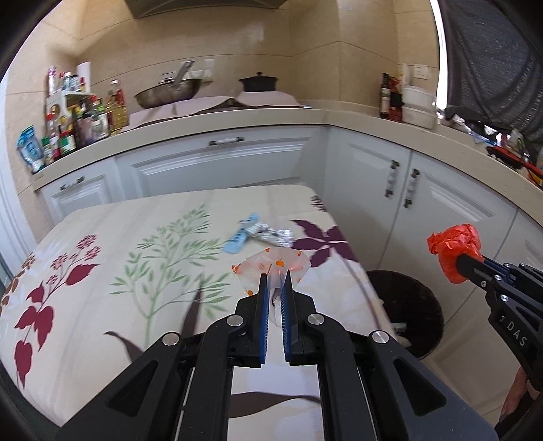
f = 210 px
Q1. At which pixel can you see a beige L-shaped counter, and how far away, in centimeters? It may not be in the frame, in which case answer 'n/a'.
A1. [238, 117], 60.2 cm

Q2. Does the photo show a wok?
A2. yep

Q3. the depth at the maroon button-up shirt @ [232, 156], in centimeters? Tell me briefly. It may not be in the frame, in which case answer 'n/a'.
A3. n/a

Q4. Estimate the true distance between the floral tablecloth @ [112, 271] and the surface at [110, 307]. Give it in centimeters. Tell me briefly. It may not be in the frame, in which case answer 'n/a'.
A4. About 7.2 cm, straight-line.

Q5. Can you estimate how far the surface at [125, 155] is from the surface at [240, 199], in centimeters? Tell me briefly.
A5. Looks like 45.4 cm.

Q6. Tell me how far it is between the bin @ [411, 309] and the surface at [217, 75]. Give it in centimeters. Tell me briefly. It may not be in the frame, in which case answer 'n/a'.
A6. About 135.9 cm, straight-line.

